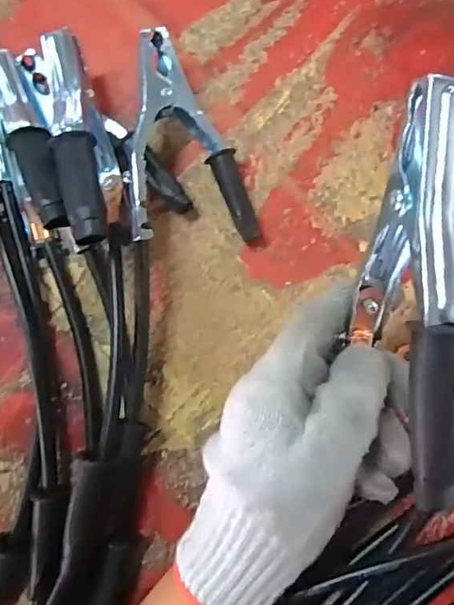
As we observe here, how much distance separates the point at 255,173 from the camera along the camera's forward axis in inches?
13.16

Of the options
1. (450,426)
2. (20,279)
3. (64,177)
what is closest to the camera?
(450,426)

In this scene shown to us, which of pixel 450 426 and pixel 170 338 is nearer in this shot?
pixel 450 426

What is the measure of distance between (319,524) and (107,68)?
314 mm

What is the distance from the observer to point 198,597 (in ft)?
0.709

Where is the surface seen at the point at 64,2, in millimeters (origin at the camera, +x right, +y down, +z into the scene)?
(-117, -216, 343)

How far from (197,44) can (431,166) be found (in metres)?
0.242

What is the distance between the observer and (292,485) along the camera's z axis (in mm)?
201

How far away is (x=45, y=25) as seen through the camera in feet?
1.120

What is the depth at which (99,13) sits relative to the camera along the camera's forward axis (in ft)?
1.125

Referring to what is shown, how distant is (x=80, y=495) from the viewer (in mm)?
284

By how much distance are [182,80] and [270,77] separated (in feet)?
0.227

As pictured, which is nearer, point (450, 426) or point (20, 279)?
point (450, 426)

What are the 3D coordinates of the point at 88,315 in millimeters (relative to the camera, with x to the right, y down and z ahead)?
(-91, 8, 336)

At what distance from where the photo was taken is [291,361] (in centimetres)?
21.7

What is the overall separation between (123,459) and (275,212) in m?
0.181

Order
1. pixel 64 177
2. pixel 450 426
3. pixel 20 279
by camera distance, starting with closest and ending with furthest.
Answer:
pixel 450 426 → pixel 64 177 → pixel 20 279

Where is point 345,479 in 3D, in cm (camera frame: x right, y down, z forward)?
(4.7, 6.9, 20.2)

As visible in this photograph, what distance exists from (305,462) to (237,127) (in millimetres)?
230

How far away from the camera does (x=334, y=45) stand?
0.338 m

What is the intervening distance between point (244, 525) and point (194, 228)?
190 mm

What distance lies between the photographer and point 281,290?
333 millimetres

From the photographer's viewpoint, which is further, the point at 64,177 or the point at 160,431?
the point at 160,431
